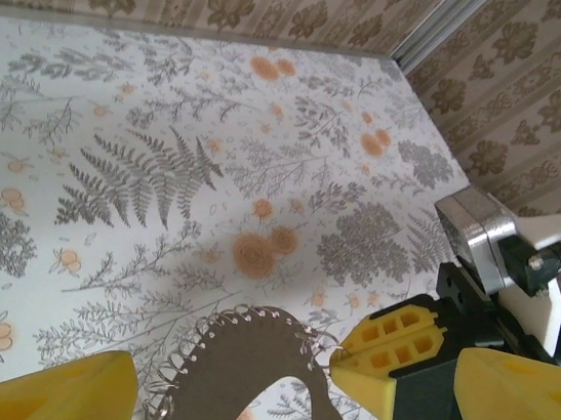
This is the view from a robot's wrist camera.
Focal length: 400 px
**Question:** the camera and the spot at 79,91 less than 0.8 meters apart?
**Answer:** Yes.

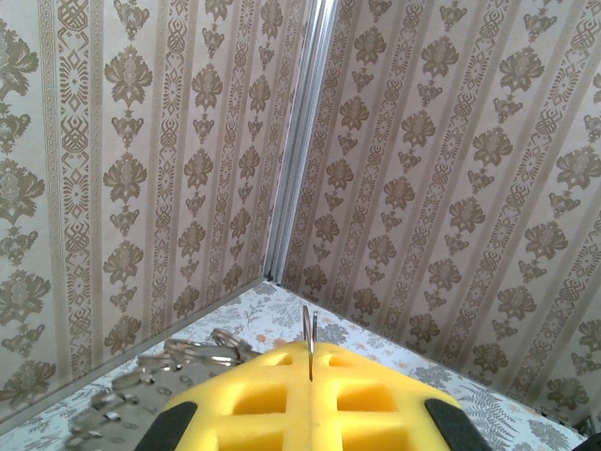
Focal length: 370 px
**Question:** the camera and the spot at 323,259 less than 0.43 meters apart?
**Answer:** No.

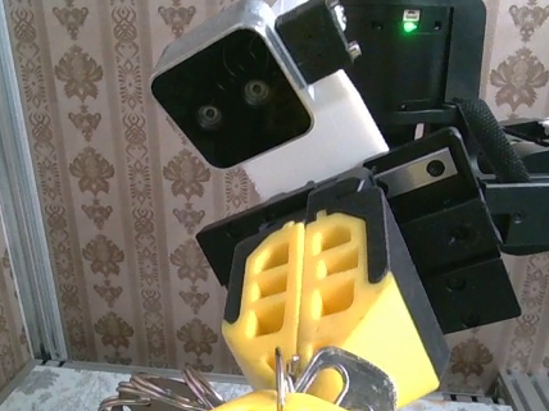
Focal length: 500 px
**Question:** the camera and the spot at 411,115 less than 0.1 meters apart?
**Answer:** No.

